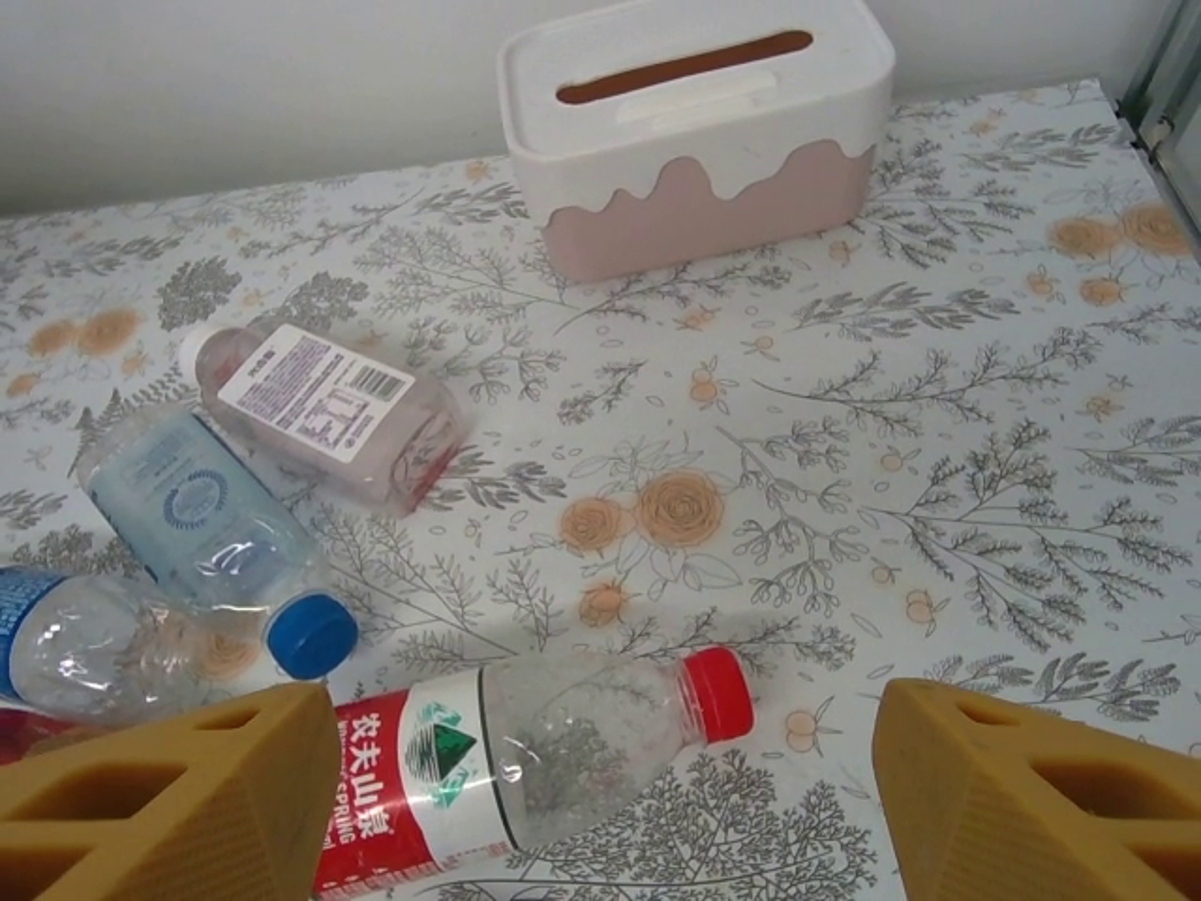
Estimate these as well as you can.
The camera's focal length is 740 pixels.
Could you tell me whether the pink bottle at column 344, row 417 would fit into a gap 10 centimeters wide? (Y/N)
Y
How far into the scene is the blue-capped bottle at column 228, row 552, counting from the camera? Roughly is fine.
30 centimeters
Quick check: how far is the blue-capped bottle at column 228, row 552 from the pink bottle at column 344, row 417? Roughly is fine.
8 centimeters
